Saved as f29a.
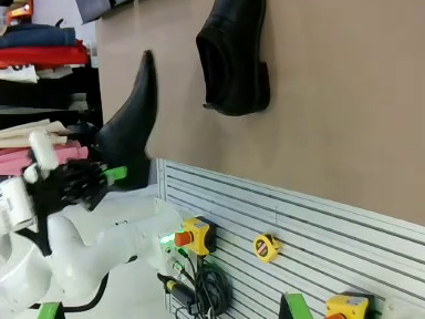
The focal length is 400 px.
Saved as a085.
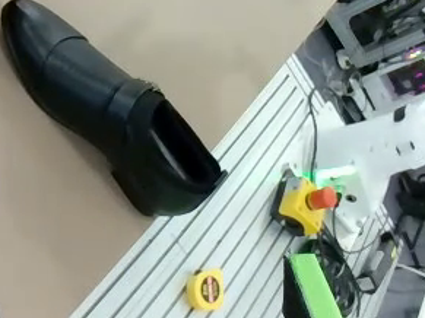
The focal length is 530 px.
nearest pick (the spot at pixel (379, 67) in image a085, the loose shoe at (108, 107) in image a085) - the loose shoe at (108, 107) in image a085
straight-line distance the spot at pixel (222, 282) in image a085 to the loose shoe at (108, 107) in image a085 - 40.2 centimetres
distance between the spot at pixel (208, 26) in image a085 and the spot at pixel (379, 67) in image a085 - 242.5 centimetres
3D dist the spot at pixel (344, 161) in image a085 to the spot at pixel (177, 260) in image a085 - 40.5 centimetres
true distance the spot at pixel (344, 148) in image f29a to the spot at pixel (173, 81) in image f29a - 44.0 centimetres
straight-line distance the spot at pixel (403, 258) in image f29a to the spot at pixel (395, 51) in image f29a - 34.3 centimetres
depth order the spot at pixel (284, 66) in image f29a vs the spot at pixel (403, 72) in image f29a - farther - the spot at pixel (284, 66) in image f29a
